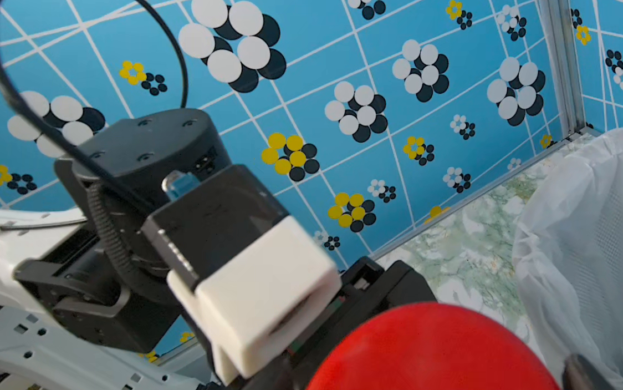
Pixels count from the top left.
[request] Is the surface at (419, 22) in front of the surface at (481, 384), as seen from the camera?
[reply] No.
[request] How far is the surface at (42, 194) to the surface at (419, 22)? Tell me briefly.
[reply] Roughly 0.637 metres in a straight line.
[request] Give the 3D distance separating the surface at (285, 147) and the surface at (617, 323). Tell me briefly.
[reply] Close to 0.549 metres.
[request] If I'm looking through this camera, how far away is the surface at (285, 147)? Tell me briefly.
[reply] Depth: 0.692 metres.
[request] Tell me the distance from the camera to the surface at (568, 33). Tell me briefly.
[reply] It's 0.602 metres away.
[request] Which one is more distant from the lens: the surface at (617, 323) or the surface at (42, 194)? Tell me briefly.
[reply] The surface at (42, 194) is more distant.
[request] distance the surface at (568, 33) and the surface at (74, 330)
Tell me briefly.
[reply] About 0.797 metres.
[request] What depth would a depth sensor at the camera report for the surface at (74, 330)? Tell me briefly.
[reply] 0.284 metres, roughly.
